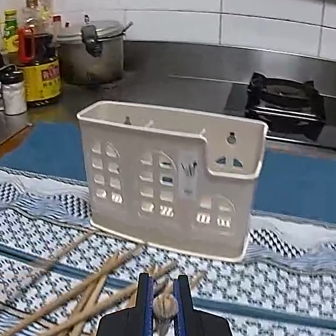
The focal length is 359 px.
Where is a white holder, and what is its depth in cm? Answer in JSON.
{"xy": [171, 172], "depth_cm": 35.1}
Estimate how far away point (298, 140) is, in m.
0.728
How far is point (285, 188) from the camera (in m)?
0.500
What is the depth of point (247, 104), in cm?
88.0
